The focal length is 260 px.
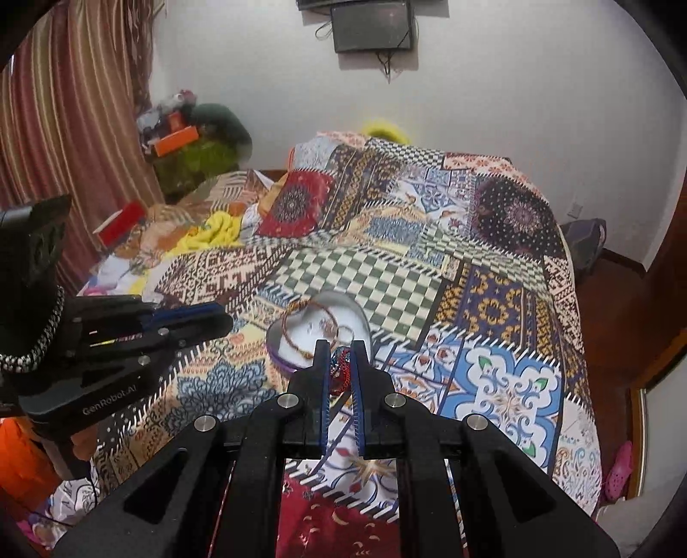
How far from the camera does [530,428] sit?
17.1 centimetres

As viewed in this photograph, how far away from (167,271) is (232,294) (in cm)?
19.7

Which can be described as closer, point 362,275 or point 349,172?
point 362,275

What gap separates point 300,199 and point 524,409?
629 millimetres

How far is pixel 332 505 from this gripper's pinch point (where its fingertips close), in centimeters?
11.8

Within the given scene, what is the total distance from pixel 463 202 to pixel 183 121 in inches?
61.72

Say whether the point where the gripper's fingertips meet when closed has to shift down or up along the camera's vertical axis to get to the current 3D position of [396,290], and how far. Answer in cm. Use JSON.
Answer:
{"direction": "up", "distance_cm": 2.9}

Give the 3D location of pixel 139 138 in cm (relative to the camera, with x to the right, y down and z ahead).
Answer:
(-137.1, -102.1, 127.1)

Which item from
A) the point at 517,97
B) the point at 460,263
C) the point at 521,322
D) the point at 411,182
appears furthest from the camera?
the point at 517,97

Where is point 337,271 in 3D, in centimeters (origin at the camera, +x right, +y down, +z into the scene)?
(0.3, -1.6, 33.7)

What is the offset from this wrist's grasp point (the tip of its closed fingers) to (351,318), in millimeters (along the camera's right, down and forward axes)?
(15, -2, 136)

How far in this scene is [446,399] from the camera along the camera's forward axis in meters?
0.212

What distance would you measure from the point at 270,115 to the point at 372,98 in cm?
66.1

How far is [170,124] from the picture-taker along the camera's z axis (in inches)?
45.02

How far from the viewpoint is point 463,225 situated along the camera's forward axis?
0.529 meters

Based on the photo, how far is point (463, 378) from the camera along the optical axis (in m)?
0.224

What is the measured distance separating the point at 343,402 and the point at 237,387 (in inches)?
4.04

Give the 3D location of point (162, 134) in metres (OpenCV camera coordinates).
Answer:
(-1.095, -0.950, 1.213)

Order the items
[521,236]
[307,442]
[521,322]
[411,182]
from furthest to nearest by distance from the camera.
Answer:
1. [411,182]
2. [521,236]
3. [521,322]
4. [307,442]

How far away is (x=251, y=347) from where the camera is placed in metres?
0.280

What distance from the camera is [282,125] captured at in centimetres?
142.9

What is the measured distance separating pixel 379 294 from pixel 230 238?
1.623 feet

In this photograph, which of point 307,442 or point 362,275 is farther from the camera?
point 362,275

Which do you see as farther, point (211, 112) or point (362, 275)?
point (211, 112)

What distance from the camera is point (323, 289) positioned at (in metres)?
0.329

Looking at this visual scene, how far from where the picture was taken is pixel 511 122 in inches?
36.61

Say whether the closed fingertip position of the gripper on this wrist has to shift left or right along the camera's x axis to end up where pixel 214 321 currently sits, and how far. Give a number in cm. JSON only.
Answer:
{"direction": "left", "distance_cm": 7.9}
